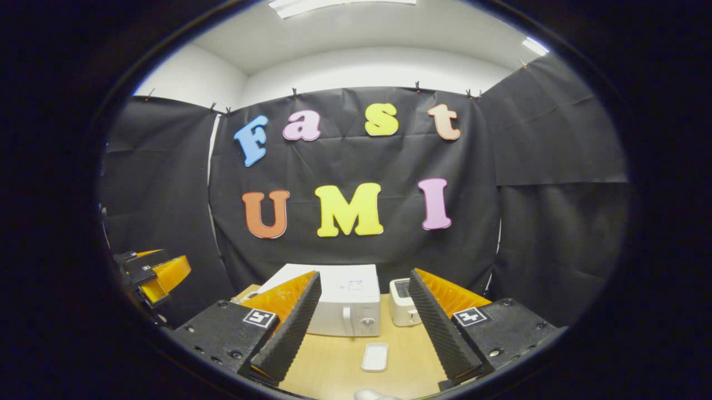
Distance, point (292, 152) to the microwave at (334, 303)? 88.7 cm or so.
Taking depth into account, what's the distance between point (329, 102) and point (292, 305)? roughly 115.3 cm
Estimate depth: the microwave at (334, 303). That's 45.7 cm.
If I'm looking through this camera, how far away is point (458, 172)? I'd estimate 87.1 cm.
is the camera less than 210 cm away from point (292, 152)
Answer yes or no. Yes
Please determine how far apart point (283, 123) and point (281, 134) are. roughly 9.1 cm
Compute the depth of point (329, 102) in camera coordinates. 91.5 cm or so.
